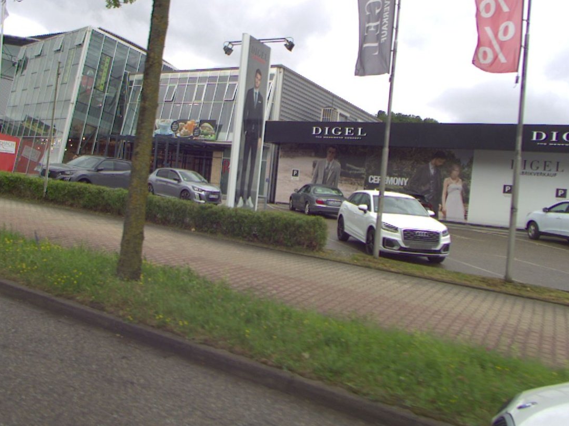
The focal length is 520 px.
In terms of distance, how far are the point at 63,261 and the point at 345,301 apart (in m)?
3.94

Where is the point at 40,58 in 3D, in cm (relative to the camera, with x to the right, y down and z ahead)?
(-1895, -1160, 3817)

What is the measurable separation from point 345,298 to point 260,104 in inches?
313

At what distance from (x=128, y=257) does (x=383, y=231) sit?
23.8 feet

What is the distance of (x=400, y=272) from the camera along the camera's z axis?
418 inches

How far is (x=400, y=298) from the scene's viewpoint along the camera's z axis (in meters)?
8.18

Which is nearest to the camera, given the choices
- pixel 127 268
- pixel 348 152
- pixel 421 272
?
pixel 127 268

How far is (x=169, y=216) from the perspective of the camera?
13.4 m

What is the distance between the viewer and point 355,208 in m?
14.2

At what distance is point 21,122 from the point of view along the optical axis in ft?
127

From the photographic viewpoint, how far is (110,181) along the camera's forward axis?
18312 millimetres

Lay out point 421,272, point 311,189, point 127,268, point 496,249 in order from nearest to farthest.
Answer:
point 127,268, point 421,272, point 496,249, point 311,189

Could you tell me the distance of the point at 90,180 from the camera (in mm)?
17439

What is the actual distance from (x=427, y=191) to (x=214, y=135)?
43.8 ft

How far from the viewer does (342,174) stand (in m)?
27.2

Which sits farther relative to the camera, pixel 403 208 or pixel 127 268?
pixel 403 208

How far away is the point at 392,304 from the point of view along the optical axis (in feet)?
25.2

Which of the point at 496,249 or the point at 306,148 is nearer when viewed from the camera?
the point at 496,249

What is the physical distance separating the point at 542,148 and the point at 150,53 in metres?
19.7

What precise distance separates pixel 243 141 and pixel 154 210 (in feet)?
9.86

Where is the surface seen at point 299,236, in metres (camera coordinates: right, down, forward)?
(0.32, 0.51, 11.74)

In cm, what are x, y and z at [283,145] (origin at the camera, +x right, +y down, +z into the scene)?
(-6, -363, 2877)

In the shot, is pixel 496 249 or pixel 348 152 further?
pixel 348 152
